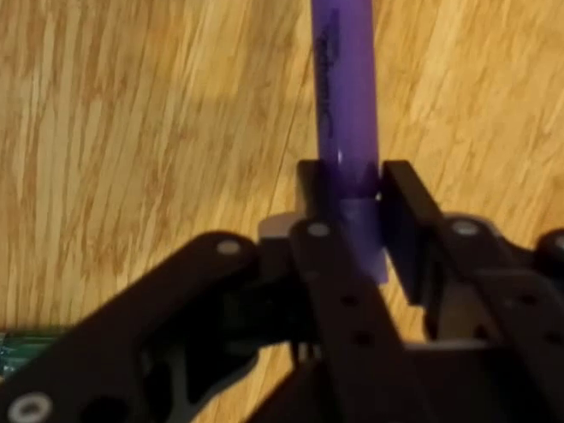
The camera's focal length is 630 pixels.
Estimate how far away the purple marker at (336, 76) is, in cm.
17.1
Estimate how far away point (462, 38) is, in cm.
24.9
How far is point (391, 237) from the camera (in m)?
0.152
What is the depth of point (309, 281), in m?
0.104
